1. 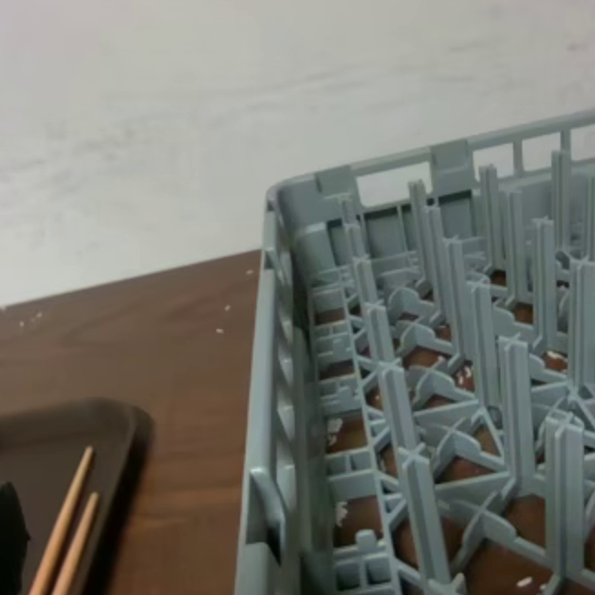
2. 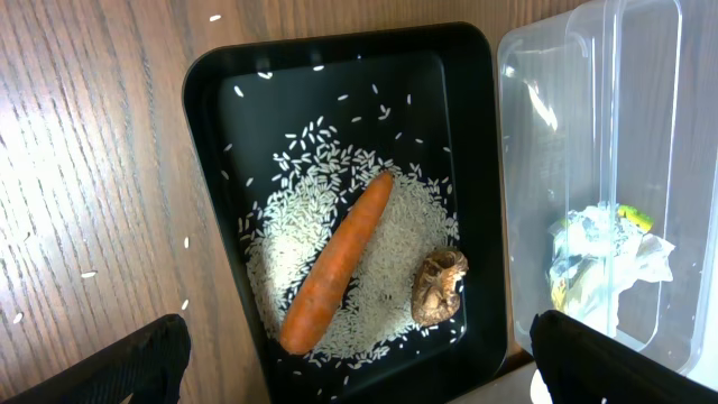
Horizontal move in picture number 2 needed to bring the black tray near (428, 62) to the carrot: left.
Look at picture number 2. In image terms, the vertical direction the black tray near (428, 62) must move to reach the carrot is down.
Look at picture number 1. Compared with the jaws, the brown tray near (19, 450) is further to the left in the image.
